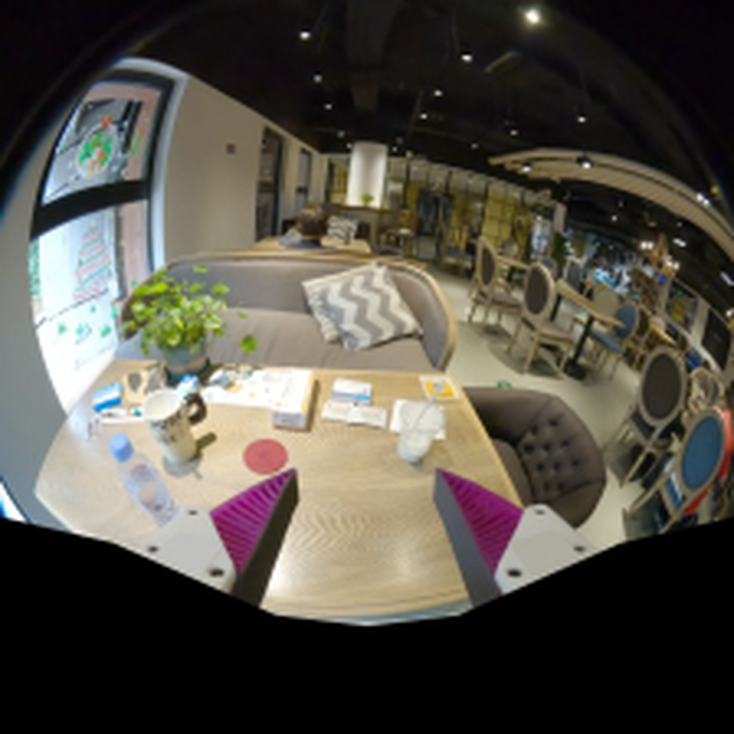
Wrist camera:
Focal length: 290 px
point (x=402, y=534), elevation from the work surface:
0.0 centimetres
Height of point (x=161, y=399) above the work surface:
11.8 centimetres
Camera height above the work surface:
45.3 centimetres
